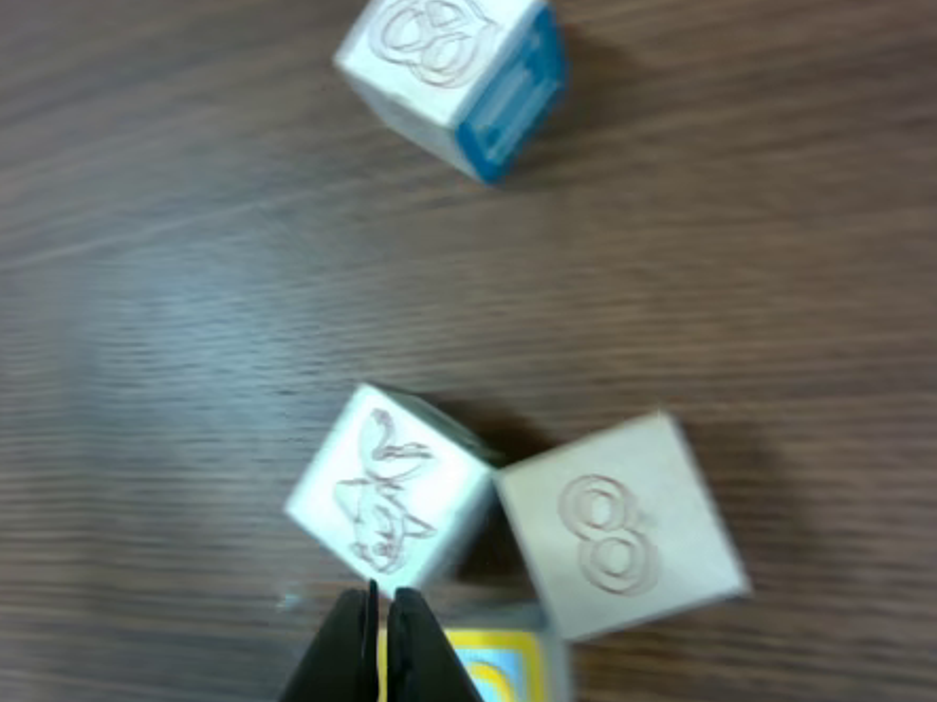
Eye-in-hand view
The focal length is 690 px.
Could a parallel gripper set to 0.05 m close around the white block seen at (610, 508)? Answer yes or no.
yes
